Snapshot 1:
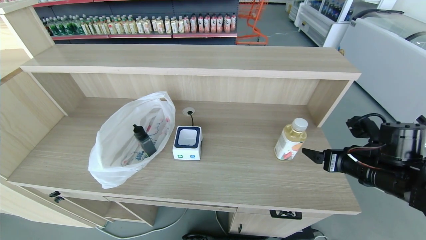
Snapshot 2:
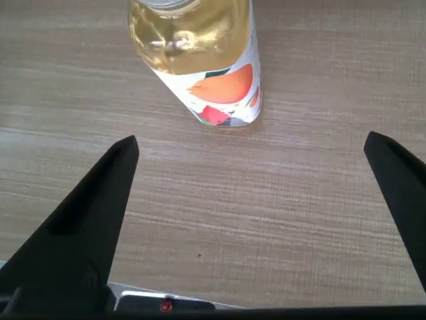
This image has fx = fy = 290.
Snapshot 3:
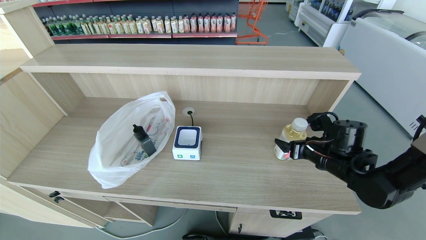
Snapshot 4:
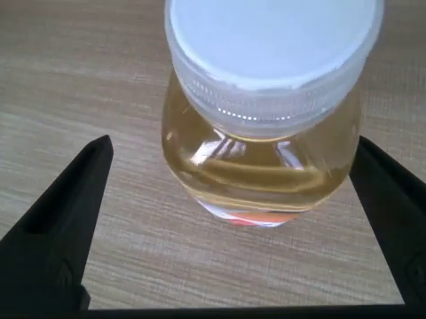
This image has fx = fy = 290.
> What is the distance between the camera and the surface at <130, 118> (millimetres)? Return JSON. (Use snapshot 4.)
{"result_mm": 252}
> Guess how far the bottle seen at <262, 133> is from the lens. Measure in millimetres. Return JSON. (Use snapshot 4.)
{"result_mm": 66}
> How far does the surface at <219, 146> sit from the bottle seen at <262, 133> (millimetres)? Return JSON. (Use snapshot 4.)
{"result_mm": 13}
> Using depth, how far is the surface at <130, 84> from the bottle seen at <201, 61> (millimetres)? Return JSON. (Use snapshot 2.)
{"result_mm": 183}
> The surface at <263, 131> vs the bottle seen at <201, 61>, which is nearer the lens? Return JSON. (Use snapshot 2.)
{"result": "bottle seen at <201, 61>"}
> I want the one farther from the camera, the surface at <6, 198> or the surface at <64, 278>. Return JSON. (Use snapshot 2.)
{"result": "surface at <6, 198>"}
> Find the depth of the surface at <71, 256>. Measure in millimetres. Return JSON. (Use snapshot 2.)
{"result_mm": 70}
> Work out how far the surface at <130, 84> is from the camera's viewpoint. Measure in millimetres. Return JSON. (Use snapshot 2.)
{"result_mm": 306}
